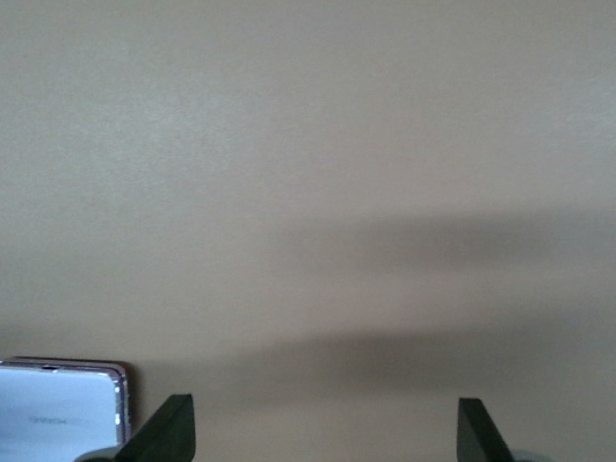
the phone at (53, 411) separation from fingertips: 7in
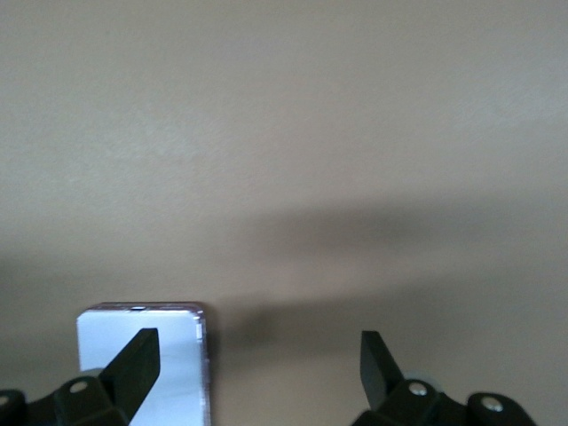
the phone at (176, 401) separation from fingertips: 4in
